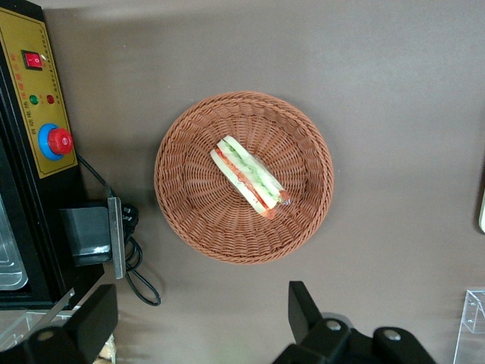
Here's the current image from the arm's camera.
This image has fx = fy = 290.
**At the same distance, could all of the basket @ (190,205) be captured in a frame sized to just contain the sandwich?**
no

**Which one would leave less free room on a small plate if set down on it, the basket @ (190,205) or the sandwich?**
the basket

